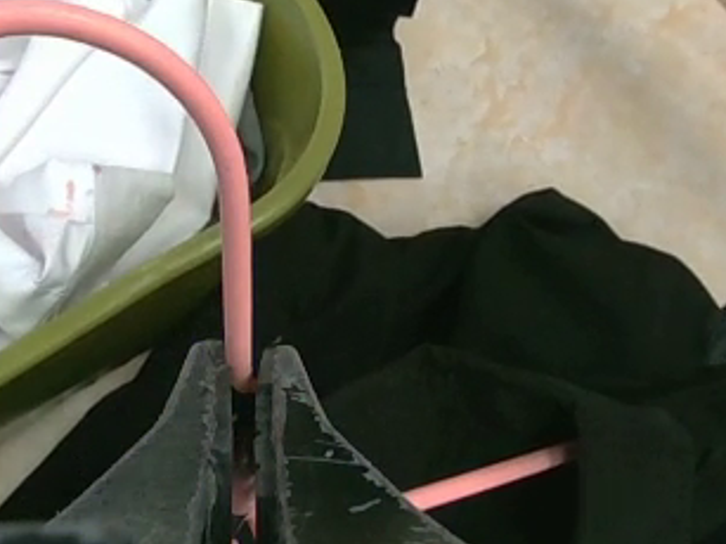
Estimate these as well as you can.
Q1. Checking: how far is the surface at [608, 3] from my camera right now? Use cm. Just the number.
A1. 63.5

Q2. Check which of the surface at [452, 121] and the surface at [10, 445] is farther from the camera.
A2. surface at [452, 121]

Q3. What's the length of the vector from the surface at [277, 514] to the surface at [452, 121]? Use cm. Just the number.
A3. 49.1

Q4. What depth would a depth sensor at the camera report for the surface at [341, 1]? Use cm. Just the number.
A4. 46.9

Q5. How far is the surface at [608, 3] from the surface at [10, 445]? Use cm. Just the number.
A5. 47.4

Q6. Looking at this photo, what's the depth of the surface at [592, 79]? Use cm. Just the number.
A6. 60.3

